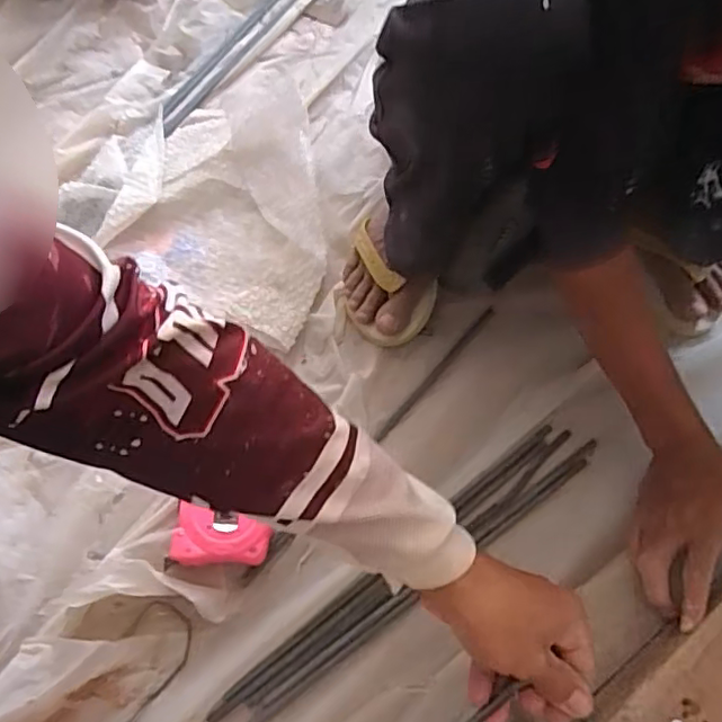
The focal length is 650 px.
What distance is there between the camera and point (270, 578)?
589 mm

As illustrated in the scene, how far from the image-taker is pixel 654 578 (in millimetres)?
535

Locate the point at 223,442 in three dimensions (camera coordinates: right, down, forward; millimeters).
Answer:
(-77, 45, 361)

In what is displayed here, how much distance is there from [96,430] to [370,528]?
166mm

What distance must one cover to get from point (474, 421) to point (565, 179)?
9.79 inches

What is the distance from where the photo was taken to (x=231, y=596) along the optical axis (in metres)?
0.57

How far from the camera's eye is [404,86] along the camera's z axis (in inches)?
16.42

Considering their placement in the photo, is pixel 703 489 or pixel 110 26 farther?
pixel 110 26

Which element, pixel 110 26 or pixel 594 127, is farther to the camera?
pixel 110 26

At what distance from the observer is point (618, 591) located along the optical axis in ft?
1.85

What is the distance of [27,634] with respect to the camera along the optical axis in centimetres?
55.5

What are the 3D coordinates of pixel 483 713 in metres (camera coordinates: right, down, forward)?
(0.077, 0.226, 0.442)

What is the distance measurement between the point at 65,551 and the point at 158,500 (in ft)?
0.30

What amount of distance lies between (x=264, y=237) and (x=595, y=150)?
36.9cm

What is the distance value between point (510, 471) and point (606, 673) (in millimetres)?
181

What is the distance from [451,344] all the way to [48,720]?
1.635 ft

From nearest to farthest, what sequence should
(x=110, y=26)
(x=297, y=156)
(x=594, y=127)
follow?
(x=594, y=127) < (x=297, y=156) < (x=110, y=26)

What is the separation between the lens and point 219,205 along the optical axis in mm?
755

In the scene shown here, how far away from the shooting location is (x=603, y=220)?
2.164ft

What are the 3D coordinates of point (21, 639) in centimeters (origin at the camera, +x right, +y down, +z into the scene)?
(-29.1, 23.7, 55.2)

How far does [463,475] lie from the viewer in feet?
2.11

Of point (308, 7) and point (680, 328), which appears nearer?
point (680, 328)

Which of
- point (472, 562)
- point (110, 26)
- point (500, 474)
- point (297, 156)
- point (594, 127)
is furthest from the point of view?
point (110, 26)
